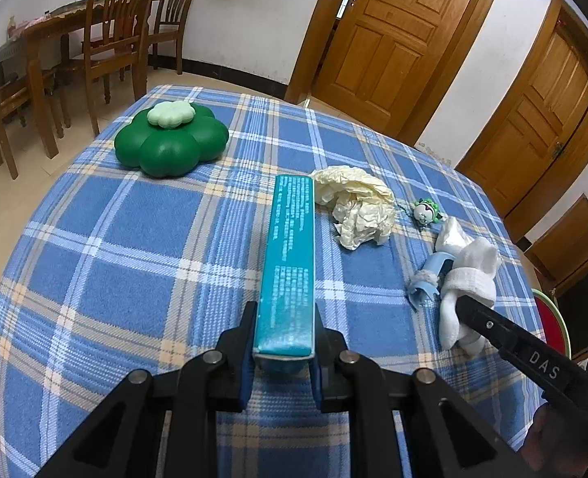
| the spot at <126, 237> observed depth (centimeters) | 13.0 |
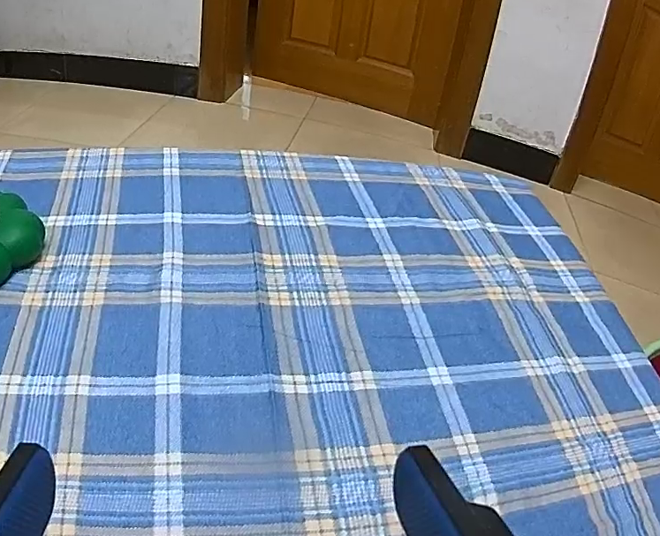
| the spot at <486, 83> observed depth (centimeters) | 173.8 |
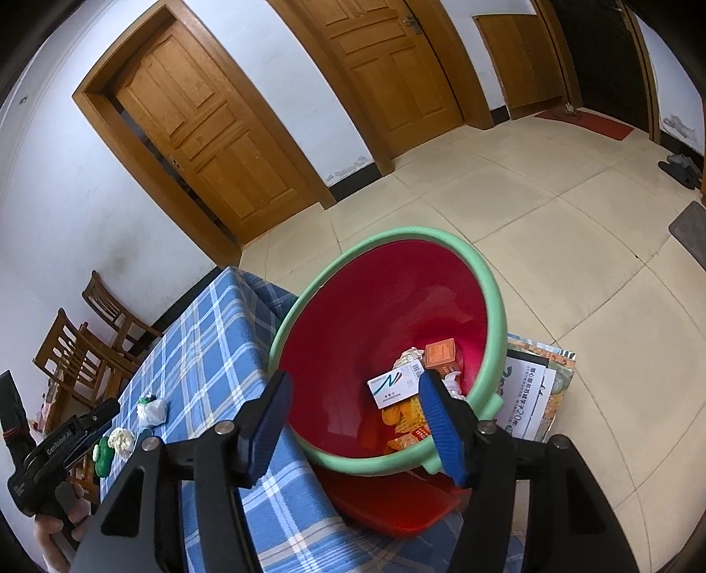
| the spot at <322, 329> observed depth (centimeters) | 35.5 |
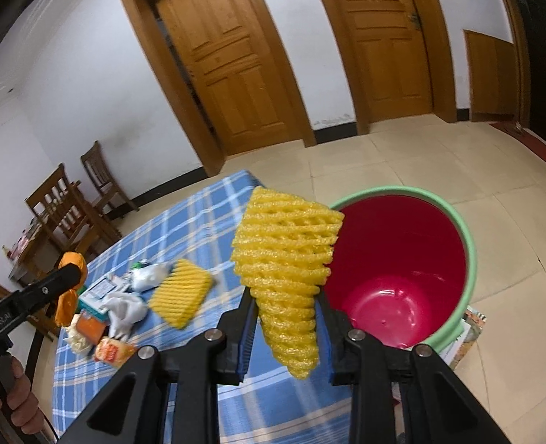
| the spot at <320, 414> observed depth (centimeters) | 12.2 |
